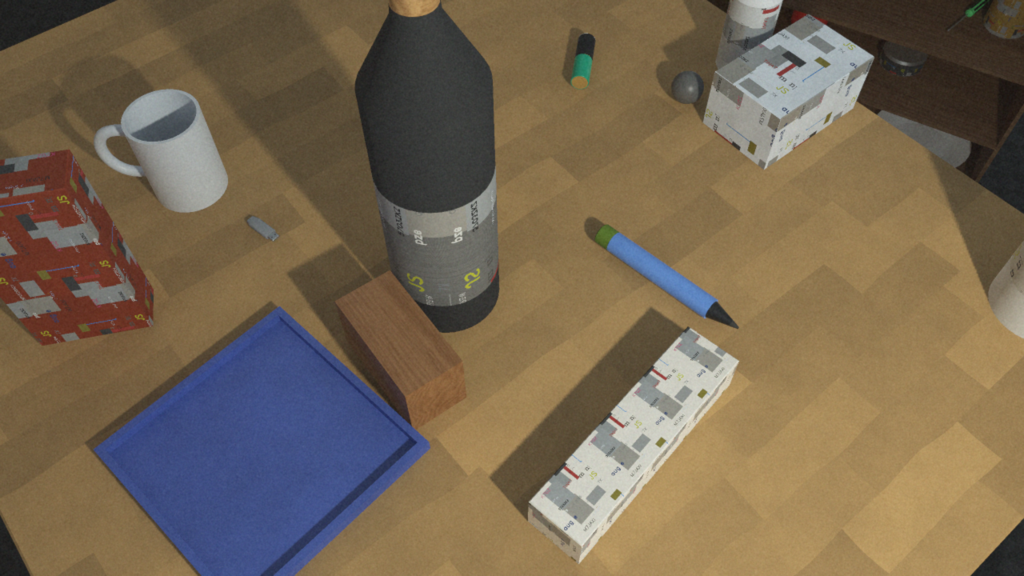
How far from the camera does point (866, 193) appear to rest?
814mm

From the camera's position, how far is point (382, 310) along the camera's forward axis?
0.68 meters

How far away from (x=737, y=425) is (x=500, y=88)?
0.42 meters

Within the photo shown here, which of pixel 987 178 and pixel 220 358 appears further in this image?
pixel 987 178

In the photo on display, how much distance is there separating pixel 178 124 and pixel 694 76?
486 mm

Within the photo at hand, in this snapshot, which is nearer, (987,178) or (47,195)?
(47,195)

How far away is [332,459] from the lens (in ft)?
2.18

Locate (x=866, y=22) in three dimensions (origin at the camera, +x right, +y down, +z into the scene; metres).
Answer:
(0.646, -0.484, 1.616)

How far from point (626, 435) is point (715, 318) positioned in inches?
5.82

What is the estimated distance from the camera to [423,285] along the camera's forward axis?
2.224ft

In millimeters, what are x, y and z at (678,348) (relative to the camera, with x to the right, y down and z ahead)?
(127, 46, 676)

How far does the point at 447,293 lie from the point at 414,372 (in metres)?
0.07

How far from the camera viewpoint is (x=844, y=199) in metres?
0.81

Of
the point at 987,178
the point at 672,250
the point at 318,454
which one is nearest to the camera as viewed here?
the point at 318,454

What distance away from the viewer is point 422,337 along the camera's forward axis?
2.172ft

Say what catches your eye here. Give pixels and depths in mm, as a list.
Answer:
- mug (175,161): 753 mm
- block (402,350): 656 mm

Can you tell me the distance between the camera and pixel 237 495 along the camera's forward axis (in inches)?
25.56

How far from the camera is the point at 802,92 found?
0.80m
